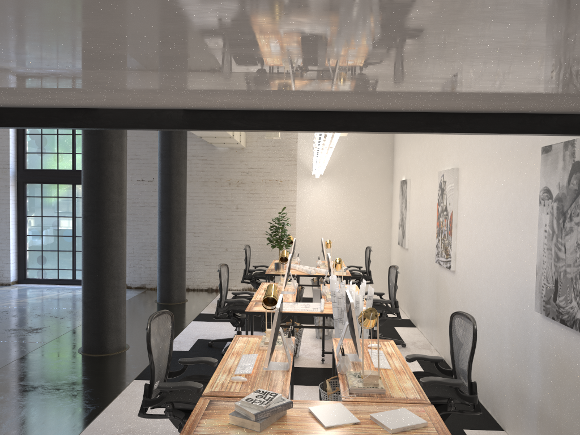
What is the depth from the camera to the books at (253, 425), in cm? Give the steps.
Edges: (229, 414), (286, 413)
Real size across the line of sight ≈ 31.1 cm
Apparent size = √((286 − 229)² + (414 − 413)²) = 57 px
Focal length ≈ 500 px
Distance from the camera = focal length × real size / apparent size = 500 × 31.1 / 57 = 272.8 cm
